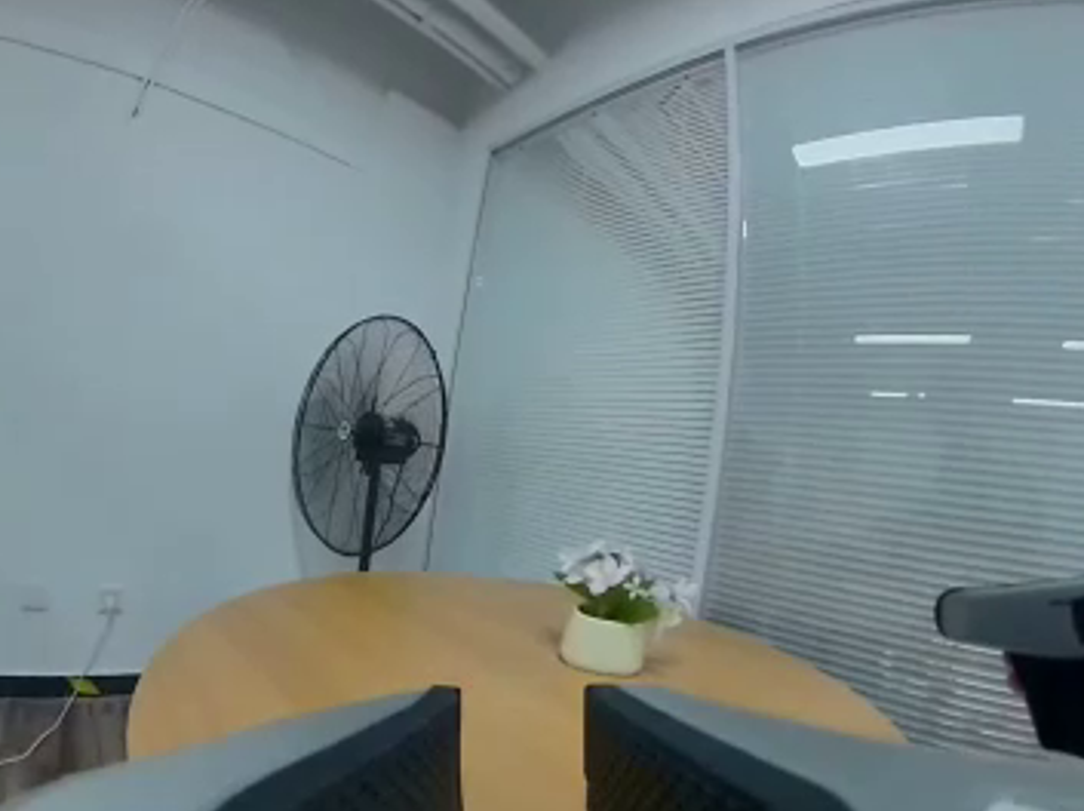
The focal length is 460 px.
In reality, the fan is 48.6 cm wide.
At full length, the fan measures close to 77.4 cm.
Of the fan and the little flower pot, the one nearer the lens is the little flower pot.
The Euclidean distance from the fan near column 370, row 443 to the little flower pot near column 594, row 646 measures 104.9 cm.
